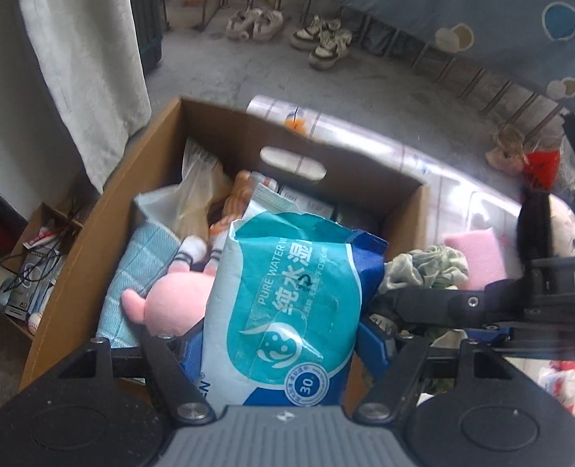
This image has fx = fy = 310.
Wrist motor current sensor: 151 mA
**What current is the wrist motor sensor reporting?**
151 mA

**I need the actual distance from the surface at [394, 190] to the cardboard box located at [150, 142], not the on-screen one. Give it in inches. No need to be exact.**
10

**Compute the depth of the surface at [518, 189] in camera coordinates. Give it in inches. No need to be exact.**
44

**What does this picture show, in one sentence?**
A black gripper holds a blue and white packet labelled "PURE WATER" above a cardboard box containing a pink plush toy and other items.

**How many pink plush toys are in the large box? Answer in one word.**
One

**The cardboard box located at [150, 142] is less than 20 in from camera, true?**
yes

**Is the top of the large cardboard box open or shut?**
The top of the large cardboard box is open.

